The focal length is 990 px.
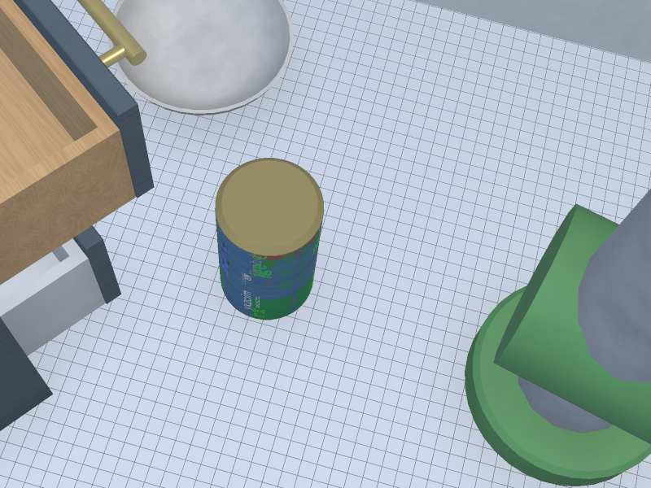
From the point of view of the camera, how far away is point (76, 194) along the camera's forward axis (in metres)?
0.532

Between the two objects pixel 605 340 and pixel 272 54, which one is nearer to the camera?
pixel 605 340

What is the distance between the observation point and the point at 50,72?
0.527m

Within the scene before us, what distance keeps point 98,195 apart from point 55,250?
12.3cm

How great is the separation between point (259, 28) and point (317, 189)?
228mm

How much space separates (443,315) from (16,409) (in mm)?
296

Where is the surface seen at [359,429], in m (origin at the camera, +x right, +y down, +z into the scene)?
(0.023, 0.125, 0.665)

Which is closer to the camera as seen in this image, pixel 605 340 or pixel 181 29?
pixel 605 340

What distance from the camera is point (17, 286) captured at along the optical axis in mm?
669

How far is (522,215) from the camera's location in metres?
0.740

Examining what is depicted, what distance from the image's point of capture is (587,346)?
20.76 inches

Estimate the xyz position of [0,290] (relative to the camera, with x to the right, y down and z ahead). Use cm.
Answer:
(-22.0, 3.2, 66.7)

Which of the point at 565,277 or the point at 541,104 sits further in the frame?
the point at 541,104

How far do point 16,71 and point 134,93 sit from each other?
0.159 metres

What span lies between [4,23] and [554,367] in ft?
1.184

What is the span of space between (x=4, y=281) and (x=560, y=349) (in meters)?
0.309

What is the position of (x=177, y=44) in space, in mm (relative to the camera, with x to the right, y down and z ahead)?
(-116, -157, 776)

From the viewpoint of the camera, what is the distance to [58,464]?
0.642 metres

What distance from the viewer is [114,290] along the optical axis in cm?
66.1

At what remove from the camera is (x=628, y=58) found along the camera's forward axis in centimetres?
80.5

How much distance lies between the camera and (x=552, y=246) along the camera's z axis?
1.943 ft
